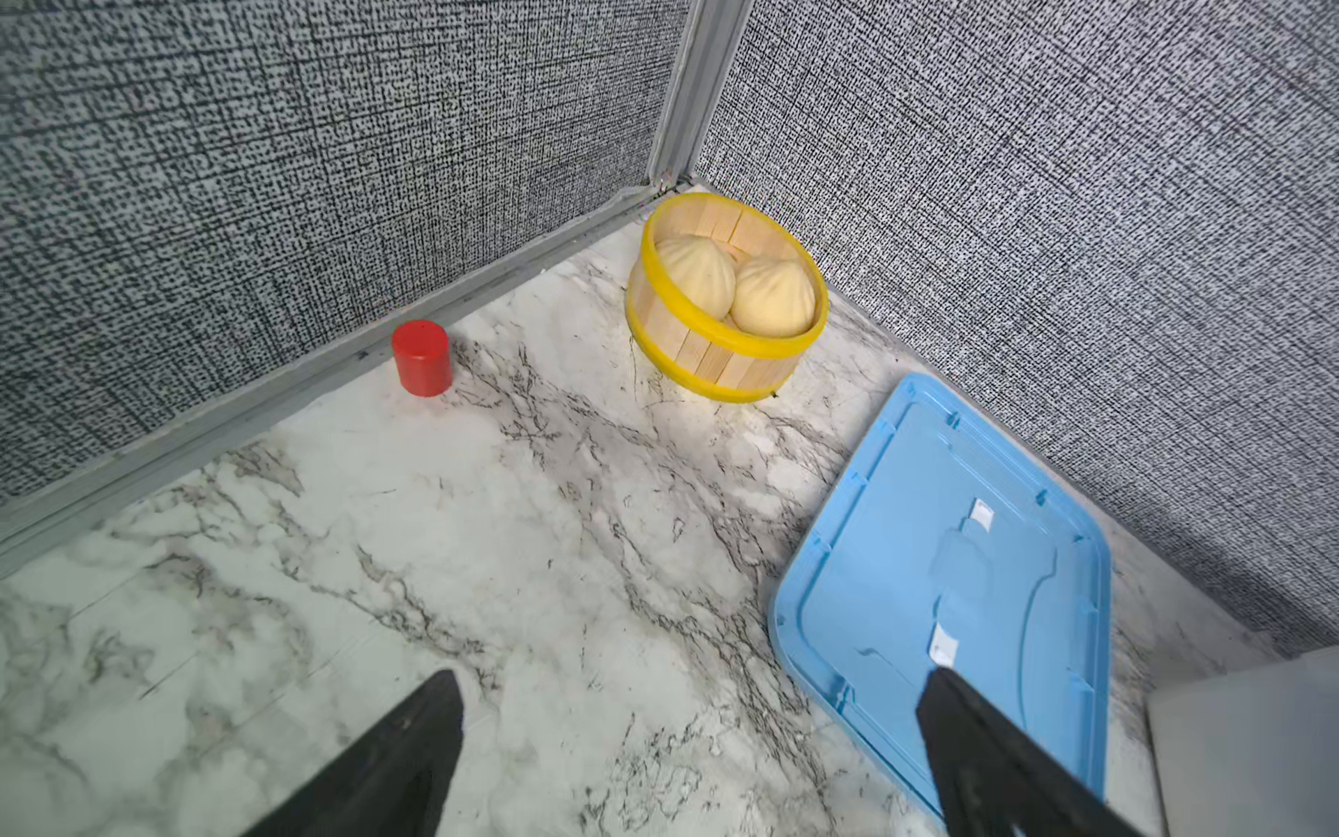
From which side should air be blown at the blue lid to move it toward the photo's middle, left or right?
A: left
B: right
B

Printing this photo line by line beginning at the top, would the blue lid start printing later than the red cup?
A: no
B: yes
B

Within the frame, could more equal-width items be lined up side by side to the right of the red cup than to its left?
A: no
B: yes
B

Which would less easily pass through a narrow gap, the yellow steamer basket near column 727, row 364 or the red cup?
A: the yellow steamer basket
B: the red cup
A

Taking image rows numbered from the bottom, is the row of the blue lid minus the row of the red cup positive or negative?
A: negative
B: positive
A

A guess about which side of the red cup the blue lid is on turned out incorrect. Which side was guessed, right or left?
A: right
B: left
B

